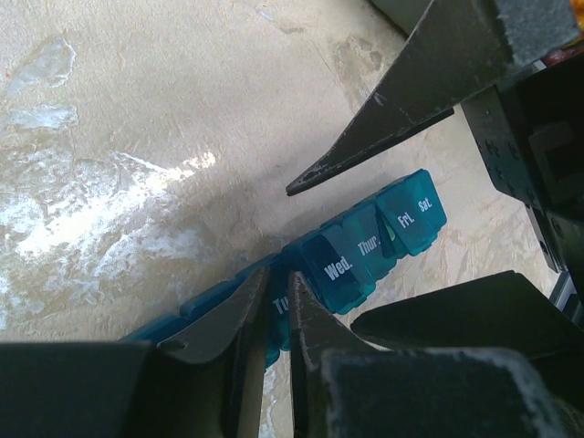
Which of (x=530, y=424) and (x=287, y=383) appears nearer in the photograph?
(x=530, y=424)

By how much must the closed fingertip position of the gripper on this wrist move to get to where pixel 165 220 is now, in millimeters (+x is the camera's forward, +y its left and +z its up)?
(8, 50, 25)

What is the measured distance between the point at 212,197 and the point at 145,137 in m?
0.039

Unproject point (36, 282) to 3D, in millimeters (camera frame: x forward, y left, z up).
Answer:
(128, 95, -22)

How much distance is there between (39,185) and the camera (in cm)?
13.3

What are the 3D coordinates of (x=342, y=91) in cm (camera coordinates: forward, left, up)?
(22.8, -2.9, 8.4)

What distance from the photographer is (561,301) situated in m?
0.363

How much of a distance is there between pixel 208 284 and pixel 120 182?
5.8cm

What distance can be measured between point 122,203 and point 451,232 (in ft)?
0.750

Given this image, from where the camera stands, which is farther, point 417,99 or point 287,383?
point 287,383

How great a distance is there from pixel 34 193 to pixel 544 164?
0.564ft

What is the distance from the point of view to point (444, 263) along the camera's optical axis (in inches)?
10.34

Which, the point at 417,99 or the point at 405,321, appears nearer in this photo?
the point at 417,99

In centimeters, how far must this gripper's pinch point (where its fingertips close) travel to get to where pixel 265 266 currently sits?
0.8

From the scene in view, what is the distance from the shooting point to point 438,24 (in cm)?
6.9

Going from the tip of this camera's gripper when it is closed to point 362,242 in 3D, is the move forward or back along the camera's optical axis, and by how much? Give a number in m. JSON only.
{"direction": "forward", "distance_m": 0.037}

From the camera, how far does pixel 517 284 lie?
0.465 feet

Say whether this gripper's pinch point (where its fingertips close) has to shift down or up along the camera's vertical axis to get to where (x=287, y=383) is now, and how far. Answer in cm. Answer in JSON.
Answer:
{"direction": "down", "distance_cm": 5.7}

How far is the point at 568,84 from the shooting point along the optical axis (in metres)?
0.092

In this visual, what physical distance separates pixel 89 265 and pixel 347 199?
0.140 metres

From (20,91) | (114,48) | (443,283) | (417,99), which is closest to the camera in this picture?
(417,99)

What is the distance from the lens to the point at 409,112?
3.65 inches

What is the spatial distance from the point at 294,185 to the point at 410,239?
3.26 inches

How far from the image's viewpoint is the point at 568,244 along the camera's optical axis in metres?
0.097

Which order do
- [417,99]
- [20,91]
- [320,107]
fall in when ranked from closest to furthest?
1. [417,99]
2. [20,91]
3. [320,107]

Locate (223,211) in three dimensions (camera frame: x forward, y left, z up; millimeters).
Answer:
(172, 36, 5)

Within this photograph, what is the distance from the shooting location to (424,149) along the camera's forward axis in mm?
268
